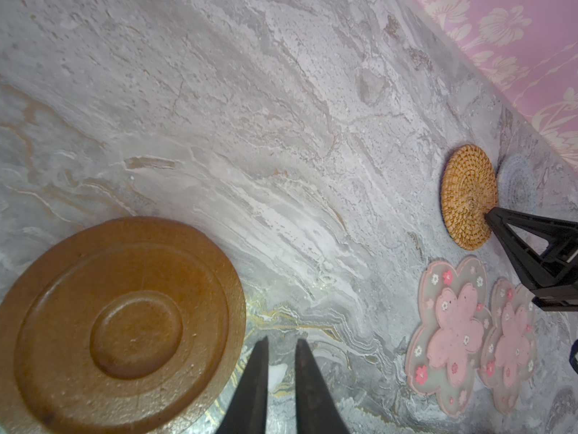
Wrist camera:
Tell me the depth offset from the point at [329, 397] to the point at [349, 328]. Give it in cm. 12.9 cm
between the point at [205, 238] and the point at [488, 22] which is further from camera the point at [488, 22]
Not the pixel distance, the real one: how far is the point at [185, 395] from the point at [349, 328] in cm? 12.2 cm
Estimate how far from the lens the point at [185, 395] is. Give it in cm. 13.3 cm
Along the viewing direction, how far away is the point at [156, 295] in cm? 12.8 cm
